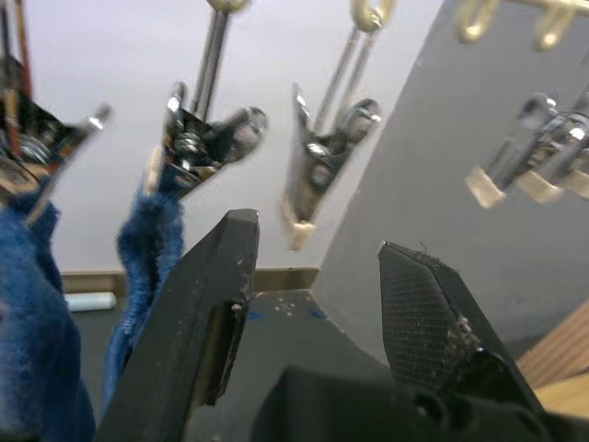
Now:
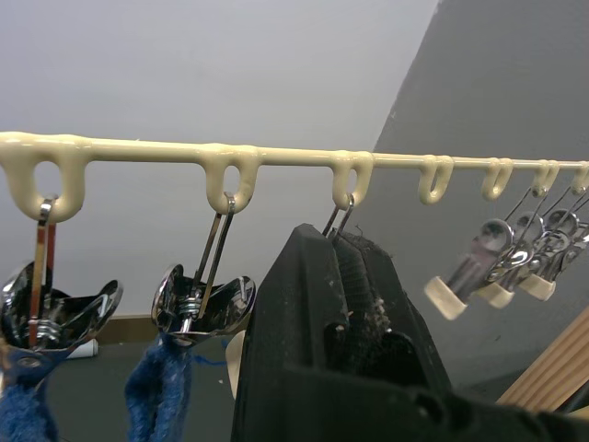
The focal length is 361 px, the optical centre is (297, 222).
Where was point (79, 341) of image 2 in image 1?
moved
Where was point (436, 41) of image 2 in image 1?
out of view
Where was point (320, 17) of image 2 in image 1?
out of view
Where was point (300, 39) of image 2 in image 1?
out of view
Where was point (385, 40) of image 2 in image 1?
out of view
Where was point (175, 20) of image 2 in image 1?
out of view
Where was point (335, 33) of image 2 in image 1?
out of view
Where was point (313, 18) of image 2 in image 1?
out of view
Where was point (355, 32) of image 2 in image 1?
out of view
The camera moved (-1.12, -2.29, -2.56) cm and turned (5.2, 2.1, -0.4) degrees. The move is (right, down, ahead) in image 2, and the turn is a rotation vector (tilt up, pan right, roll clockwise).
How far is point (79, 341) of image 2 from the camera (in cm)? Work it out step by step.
In image 1: it moved, so can't triangulate
Estimated depth ≈ 13.1 cm
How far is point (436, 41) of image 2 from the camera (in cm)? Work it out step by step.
In image 1: out of view, so can't triangulate
Estimated depth ≈ 82.4 cm
